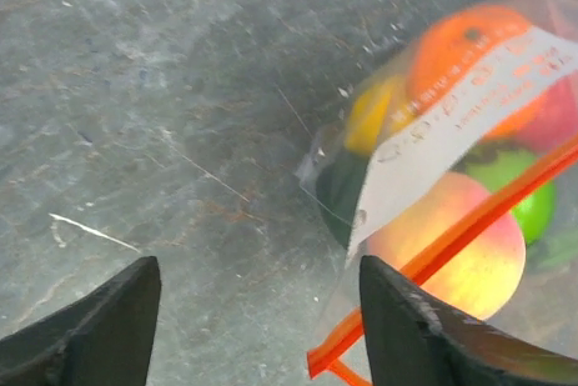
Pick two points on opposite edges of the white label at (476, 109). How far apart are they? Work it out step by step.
Actual span ≈ 11.1 cm
Opposite edges: (356, 210), (560, 39)
Span in pixels = sqrt((560 - 356)^2 + (210 - 39)^2) = 266 px
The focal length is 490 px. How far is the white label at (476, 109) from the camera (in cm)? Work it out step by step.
Depth = focal length * actual span / span in pixels = 490 * 11.1 / 266 = 20.4 cm
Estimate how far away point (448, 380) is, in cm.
7.9
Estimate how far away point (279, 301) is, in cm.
37.2
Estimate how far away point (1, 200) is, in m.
0.35
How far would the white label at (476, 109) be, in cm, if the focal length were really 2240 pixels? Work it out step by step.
Depth = focal length * actual span / span in pixels = 2240 * 11.1 / 266 = 93.5 cm
